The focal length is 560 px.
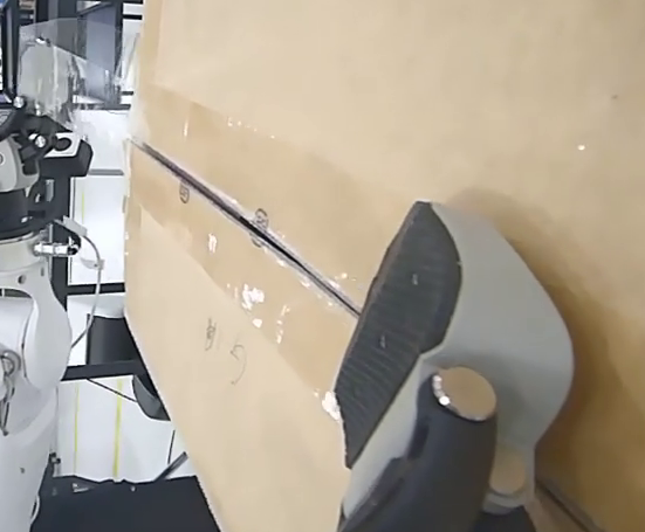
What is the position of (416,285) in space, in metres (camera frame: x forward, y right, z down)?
(0.095, 0.014, 0.003)

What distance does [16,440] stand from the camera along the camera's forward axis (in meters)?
0.409

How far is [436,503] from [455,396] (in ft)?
0.041

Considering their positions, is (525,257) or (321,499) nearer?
(525,257)

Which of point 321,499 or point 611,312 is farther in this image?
point 321,499

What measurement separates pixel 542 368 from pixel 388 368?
0.020 metres

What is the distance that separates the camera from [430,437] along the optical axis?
77mm

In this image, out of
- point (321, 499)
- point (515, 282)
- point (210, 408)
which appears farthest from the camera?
point (210, 408)

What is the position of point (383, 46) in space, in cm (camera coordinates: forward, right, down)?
(14.0, 1.6, -5.2)

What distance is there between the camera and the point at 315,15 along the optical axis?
0.507ft

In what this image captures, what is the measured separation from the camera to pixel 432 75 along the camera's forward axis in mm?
132

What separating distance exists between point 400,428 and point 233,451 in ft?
0.518

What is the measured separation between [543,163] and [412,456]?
64 millimetres

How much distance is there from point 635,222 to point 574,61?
0.029 meters

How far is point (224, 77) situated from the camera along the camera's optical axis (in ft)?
0.616

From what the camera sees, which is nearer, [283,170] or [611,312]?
[611,312]

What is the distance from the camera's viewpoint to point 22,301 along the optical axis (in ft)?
1.312

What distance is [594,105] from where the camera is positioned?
0.347 feet

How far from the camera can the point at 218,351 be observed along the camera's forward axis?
0.225 m

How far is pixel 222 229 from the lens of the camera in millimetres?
194

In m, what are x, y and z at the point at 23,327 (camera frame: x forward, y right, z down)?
(0.395, -0.216, 0.052)

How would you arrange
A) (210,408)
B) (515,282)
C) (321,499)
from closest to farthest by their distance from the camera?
(515,282) → (321,499) → (210,408)
